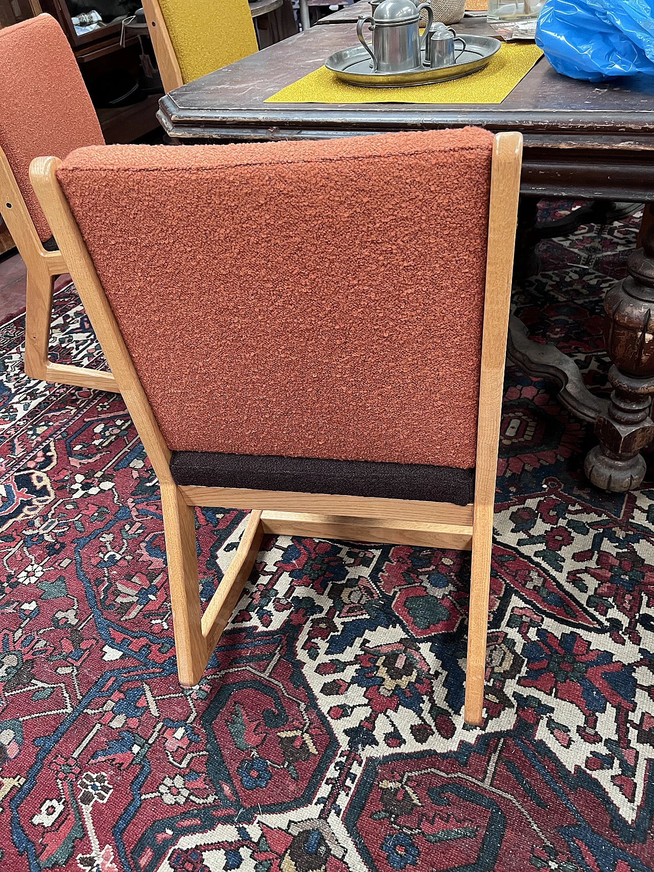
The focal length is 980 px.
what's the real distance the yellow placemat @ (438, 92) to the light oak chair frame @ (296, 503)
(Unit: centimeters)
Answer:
~73.0cm.
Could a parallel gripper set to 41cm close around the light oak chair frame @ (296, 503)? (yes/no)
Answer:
No.
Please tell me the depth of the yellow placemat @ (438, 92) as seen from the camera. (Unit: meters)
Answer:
~1.626m.
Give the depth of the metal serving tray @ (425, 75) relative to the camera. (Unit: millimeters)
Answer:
~1688mm.
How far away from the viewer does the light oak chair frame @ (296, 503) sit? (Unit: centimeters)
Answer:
~144.9cm.
